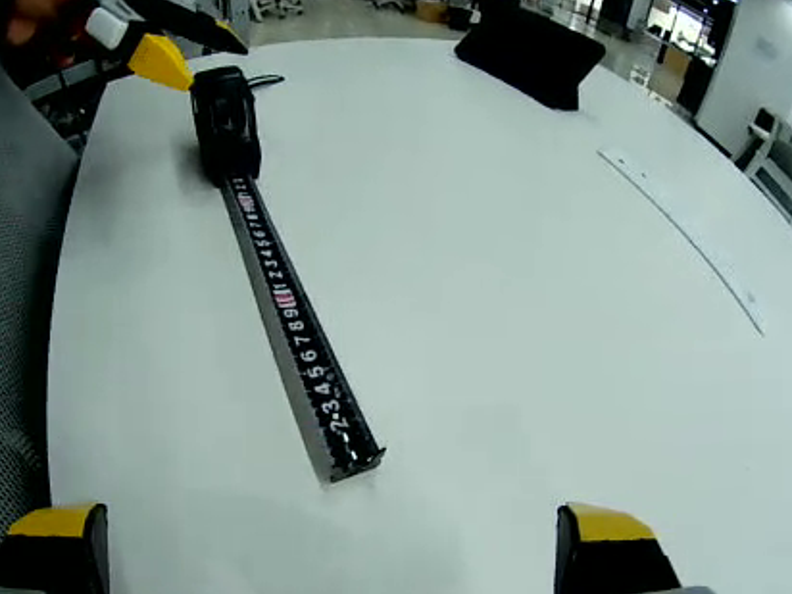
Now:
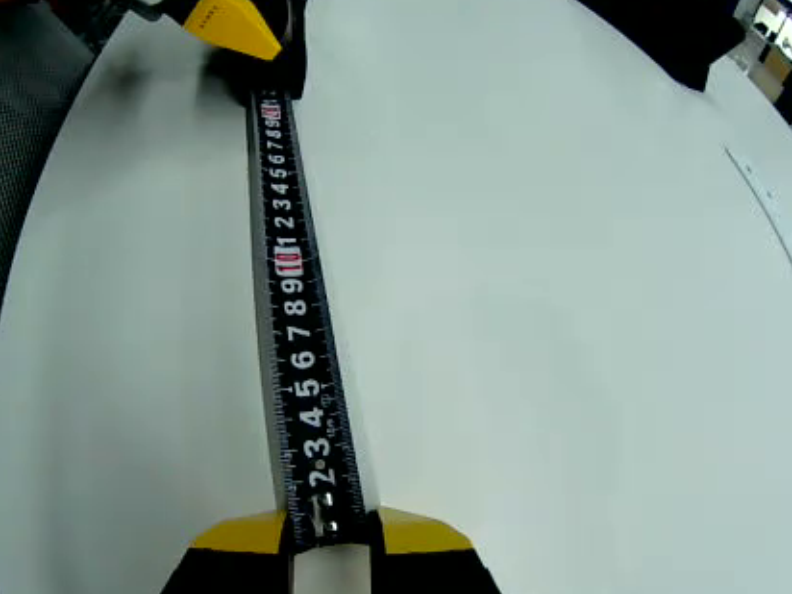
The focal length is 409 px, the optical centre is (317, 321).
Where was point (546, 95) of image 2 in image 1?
[440, 146]
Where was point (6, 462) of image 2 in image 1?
[70, 462]
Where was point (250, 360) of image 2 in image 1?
[262, 350]
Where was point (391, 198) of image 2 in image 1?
[336, 238]
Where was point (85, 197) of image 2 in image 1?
[107, 263]
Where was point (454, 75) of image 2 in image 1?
[368, 146]
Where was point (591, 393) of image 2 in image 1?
[504, 334]
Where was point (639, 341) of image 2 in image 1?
[535, 297]
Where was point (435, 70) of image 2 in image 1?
[353, 144]
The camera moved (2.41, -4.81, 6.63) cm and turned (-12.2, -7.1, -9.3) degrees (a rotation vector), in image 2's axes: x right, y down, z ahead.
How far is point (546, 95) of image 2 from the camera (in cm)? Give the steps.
In image 1: (440, 146)
Lens distortion: too large to triangulate
Estimated depth ~ 22.6 cm
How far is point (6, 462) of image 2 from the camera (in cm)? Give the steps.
In image 1: (70, 462)
Lens distortion: too large to triangulate
Estimated depth ~ 13.3 cm
